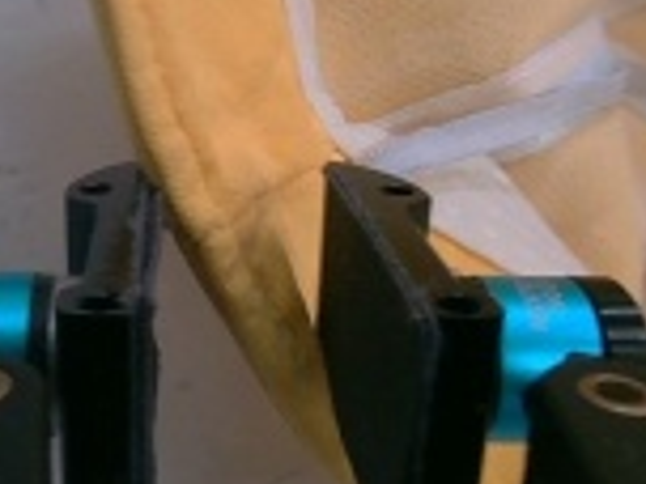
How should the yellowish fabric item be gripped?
Gently pinch its edge
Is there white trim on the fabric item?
Yes, white strips run along the fabric.
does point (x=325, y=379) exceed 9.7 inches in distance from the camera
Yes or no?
No
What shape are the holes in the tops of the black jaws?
Round
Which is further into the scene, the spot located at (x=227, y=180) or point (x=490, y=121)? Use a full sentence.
Of the pair the spot located at (x=227, y=180) and point (x=490, y=121), the one farther out is point (x=490, y=121).
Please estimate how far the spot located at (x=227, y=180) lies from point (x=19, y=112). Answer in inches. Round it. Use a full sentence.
Point (x=19, y=112) lies at a distance from the spot located at (x=227, y=180) of about 2 inches.
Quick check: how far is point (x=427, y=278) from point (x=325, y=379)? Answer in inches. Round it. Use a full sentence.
The Euclidean distance from point (x=427, y=278) to point (x=325, y=379) measures 1 inch.
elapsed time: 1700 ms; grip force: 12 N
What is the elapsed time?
The elapsed time is 1700 ms.
